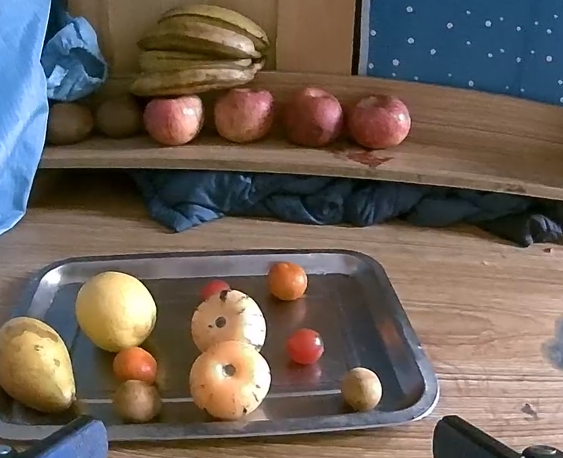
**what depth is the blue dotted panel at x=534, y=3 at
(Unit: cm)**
48.9 cm.

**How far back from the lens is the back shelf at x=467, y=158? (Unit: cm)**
53.9 cm.

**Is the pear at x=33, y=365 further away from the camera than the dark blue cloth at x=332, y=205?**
No.

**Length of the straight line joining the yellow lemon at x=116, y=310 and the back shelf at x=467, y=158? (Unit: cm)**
40.8 cm.

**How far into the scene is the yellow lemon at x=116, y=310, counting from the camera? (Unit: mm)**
322 mm.

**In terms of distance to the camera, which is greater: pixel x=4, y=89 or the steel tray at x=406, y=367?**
Pixel x=4, y=89.

